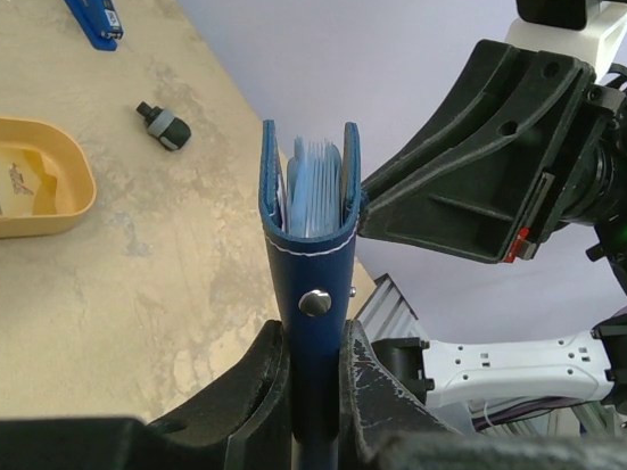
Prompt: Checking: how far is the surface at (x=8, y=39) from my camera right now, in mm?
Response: 541

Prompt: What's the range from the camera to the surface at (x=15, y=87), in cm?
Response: 51.9

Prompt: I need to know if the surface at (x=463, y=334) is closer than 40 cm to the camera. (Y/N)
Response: N.

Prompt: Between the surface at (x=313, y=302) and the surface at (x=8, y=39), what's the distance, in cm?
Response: 58.4

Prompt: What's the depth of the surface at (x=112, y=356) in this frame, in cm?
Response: 45.7

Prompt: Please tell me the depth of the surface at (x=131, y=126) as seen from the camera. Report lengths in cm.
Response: 60.8

